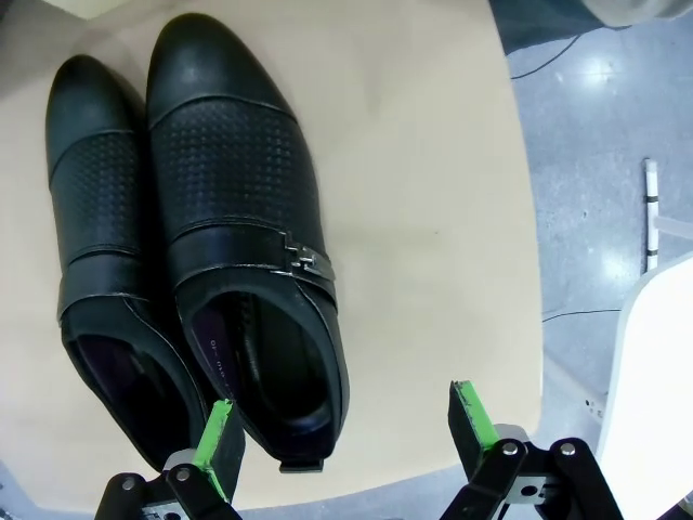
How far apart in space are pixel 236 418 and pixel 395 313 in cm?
16.6

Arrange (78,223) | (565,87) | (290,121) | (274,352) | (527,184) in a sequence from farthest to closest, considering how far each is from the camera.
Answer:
(565,87), (527,184), (274,352), (290,121), (78,223)

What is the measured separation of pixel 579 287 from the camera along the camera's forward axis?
1.278 m

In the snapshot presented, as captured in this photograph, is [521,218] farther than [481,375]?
No

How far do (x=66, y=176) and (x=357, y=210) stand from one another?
0.186 meters

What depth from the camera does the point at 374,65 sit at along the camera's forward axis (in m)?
0.230

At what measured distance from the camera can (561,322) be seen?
1307 millimetres

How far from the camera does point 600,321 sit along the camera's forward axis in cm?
132.8

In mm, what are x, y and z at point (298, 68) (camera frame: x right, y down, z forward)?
(-30, -129, 227)

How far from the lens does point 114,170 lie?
7.19 inches

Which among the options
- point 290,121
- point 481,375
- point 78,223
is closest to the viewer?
point 78,223

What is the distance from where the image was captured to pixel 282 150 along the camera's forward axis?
0.200 meters

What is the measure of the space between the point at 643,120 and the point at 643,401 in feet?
4.334

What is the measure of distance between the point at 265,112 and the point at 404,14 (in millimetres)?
120

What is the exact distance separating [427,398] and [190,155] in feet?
0.804

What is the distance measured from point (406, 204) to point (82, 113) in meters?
0.214

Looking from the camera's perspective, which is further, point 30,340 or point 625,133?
point 625,133

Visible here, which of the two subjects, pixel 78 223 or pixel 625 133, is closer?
pixel 78 223

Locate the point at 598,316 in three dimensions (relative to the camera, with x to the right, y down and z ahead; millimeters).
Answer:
(997, 179, 1320)

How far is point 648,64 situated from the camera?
1.042 meters

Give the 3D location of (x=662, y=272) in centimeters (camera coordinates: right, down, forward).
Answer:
(30.9, 0.1, 29.4)

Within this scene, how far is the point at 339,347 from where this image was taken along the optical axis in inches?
8.28

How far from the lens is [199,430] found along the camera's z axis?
0.190 metres
